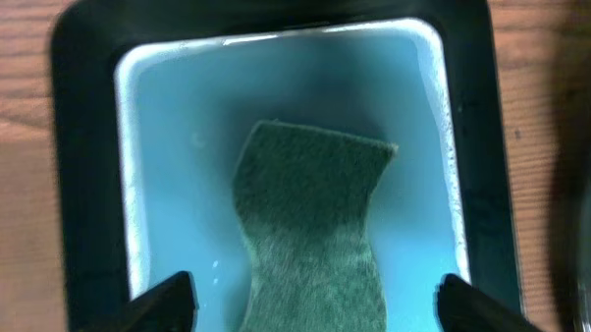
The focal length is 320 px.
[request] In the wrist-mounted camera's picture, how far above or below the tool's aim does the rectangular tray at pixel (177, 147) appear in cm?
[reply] up: 1.0 centimeters
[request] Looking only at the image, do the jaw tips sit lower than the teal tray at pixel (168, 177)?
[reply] yes
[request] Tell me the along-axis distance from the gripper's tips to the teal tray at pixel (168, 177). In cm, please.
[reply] about 8.4 centimeters
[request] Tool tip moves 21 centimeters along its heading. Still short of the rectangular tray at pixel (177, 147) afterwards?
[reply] no
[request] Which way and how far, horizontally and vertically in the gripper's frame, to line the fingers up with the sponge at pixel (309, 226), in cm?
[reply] left: 0.3 centimeters and down: 2.5 centimeters
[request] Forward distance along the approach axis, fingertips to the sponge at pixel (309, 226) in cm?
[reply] about 6.9 centimeters
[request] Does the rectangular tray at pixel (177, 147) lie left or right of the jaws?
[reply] left
